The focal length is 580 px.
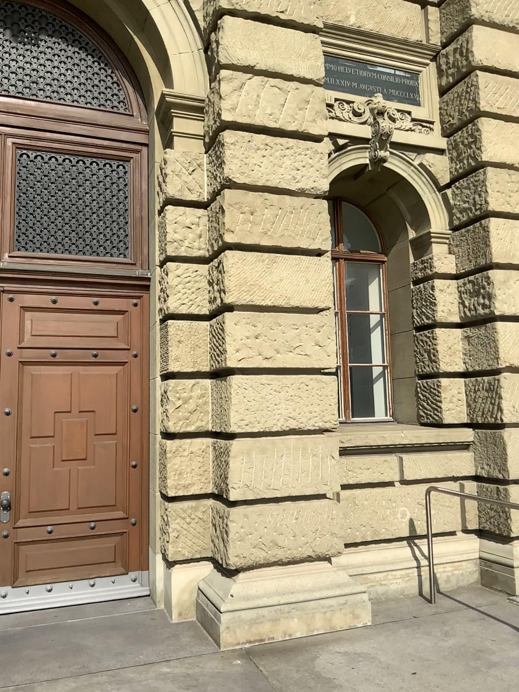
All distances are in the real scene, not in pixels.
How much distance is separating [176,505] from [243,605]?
98cm

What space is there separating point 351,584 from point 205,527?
1.24m

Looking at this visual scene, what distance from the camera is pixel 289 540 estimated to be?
4496 millimetres

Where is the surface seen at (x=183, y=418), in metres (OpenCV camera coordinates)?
(-0.63, 0.68, 4.86)

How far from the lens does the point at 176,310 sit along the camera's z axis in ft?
16.1

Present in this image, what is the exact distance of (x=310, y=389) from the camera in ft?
15.4

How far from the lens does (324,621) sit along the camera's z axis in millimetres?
4344

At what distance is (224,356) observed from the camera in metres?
4.55

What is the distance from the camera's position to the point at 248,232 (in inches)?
187

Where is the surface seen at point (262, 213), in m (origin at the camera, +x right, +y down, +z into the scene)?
(0.03, -1.04, 4.80)

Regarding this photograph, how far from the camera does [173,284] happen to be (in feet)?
16.3

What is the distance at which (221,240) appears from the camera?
15.4 feet

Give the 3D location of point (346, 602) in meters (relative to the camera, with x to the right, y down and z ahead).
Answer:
(0.68, 2.04, 4.44)

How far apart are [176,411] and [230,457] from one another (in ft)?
2.23

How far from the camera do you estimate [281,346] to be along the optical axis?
4.66 m

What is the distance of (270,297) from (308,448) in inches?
49.6
